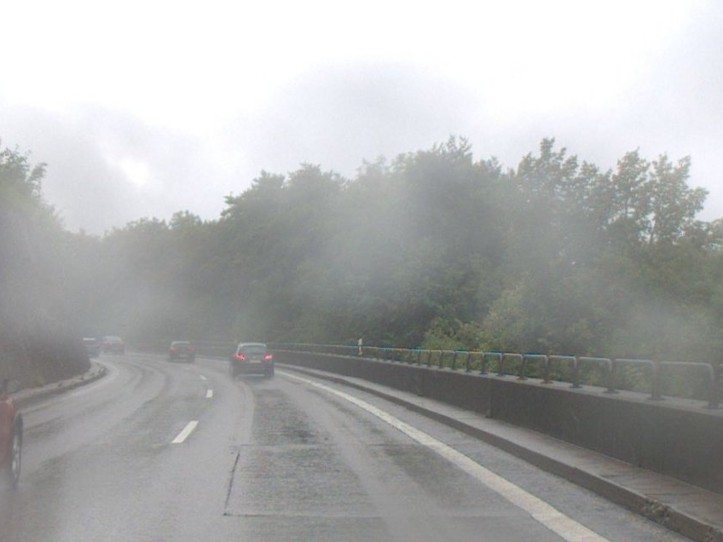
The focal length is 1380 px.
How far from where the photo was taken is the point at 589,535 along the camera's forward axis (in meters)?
11.0

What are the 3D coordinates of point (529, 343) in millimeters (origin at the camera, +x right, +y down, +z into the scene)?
(5717, 2351, 47442)

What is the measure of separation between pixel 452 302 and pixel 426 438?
48521 mm

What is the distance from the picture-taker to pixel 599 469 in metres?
14.8

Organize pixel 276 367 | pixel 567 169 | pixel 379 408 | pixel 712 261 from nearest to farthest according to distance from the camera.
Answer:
pixel 712 261
pixel 379 408
pixel 567 169
pixel 276 367

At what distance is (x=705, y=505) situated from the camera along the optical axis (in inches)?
453

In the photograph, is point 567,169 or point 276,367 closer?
point 567,169

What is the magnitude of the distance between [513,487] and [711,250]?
5.39m

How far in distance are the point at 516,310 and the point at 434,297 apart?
16285mm

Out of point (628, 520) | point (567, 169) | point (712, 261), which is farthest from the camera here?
point (567, 169)

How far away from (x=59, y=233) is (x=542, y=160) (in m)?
28.9

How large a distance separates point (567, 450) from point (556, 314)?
27968 millimetres

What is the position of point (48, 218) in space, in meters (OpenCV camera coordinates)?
(-14.44, -2.29, 62.94)

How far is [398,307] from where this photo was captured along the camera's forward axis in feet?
231

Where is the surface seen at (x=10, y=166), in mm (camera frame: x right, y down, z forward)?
(-15521, -4420, 60480)

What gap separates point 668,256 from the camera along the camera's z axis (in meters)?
9.59

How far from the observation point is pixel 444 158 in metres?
74.4

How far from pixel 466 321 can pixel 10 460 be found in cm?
5951

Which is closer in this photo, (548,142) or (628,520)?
(628,520)

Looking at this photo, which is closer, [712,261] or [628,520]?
[712,261]

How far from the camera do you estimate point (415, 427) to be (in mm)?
24897

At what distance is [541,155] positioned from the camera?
45.4m

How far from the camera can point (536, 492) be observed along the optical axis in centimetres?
1385
